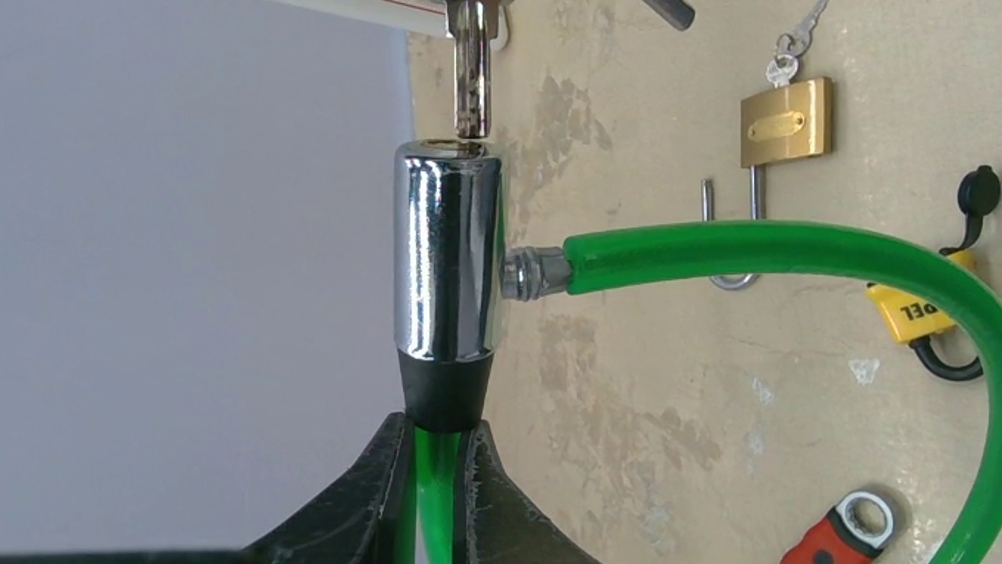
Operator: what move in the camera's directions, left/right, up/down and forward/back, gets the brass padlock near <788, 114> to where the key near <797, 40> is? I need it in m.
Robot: Right: 0.009 m, up: 0.048 m, forward: 0.005 m.
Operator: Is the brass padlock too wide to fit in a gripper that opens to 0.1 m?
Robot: No.
